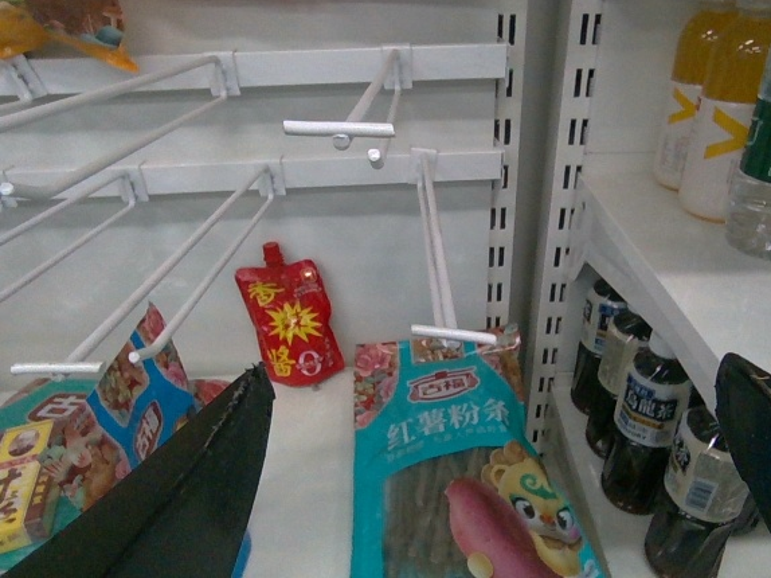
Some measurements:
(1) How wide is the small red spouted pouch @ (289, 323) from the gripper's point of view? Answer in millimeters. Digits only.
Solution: 90
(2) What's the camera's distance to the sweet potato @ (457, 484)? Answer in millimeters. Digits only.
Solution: 461
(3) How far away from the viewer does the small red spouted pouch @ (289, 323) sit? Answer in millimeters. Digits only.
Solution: 608
